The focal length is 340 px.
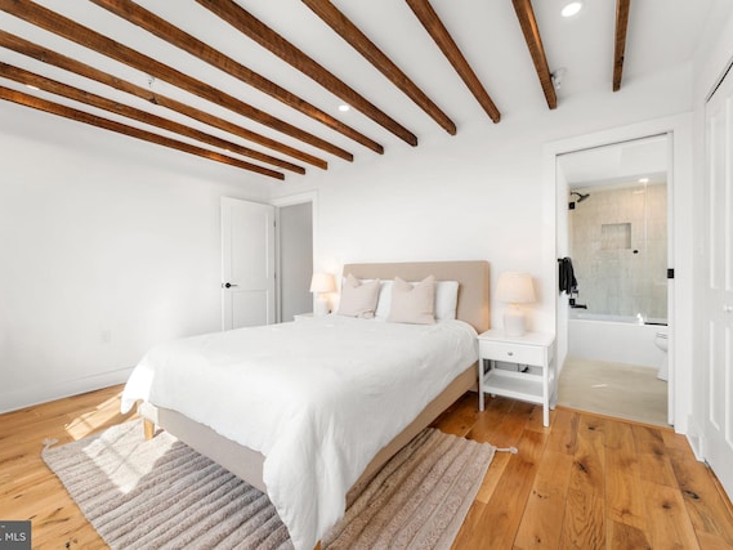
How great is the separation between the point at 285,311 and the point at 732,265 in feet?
15.8

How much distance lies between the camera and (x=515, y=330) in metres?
2.80

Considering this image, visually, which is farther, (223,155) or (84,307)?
(223,155)

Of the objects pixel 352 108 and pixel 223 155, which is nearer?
pixel 352 108

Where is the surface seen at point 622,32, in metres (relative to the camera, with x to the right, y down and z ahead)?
(1.36, -1.29, 1.88)

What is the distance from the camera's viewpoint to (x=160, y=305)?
377 centimetres

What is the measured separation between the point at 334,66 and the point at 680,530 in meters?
3.01

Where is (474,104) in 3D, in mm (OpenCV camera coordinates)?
(912, -1444, 2936)

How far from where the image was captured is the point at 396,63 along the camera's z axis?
2.26 m

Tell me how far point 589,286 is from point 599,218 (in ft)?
3.45

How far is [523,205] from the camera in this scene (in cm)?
303

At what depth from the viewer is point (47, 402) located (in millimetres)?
2884

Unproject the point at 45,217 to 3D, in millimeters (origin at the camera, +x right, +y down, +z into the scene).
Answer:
(-2841, -514, 2920)

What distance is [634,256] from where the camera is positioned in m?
5.20

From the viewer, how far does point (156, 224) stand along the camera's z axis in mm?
3723

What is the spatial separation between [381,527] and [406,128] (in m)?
3.17

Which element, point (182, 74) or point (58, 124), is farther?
point (58, 124)

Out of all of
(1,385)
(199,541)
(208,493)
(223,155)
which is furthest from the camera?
(223,155)

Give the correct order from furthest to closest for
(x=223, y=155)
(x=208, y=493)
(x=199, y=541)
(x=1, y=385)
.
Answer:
(x=223, y=155) → (x=1, y=385) → (x=208, y=493) → (x=199, y=541)

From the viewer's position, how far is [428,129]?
3.38 m

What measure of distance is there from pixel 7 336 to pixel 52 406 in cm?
68

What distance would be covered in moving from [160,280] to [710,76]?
15.6 feet

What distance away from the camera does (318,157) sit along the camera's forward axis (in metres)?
4.16
